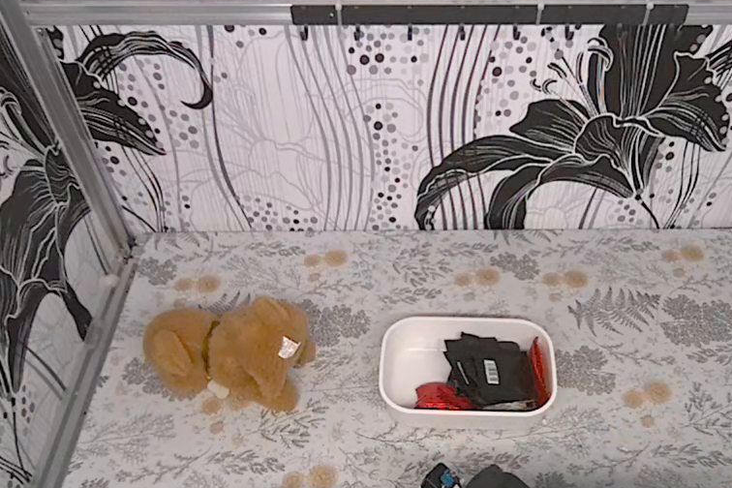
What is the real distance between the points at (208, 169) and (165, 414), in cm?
40.8
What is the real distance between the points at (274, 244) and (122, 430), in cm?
40.2
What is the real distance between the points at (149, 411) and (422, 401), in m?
0.40
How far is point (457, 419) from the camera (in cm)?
98.4
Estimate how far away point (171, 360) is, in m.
0.95
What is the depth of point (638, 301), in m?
1.15
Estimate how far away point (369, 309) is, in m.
1.14
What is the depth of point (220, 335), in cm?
98.0
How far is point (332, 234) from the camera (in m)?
1.25
